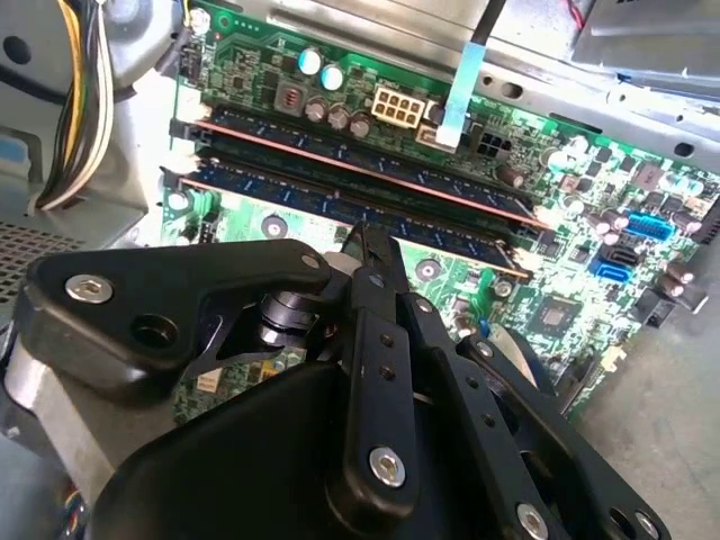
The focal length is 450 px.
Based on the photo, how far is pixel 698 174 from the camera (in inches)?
7.54

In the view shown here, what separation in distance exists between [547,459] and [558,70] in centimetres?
16.1

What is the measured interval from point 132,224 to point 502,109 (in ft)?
0.538

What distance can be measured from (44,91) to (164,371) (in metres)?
0.179

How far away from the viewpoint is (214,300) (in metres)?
0.086

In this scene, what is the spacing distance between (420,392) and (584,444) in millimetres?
37

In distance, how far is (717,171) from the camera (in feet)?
0.641

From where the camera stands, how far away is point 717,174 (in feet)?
0.631

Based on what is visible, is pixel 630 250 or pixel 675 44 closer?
pixel 675 44

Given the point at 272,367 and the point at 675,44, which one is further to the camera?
the point at 272,367

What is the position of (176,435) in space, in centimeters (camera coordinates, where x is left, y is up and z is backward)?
(2.5, -2.3, -6.0)

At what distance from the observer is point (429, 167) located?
0.614 feet

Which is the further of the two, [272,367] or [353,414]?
[272,367]

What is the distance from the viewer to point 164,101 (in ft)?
0.584

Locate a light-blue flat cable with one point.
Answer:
[465, 84]

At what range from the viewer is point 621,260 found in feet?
0.669

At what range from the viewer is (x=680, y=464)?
196 mm

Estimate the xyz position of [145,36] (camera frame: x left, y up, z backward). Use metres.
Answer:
(0.084, 0.092, -0.174)
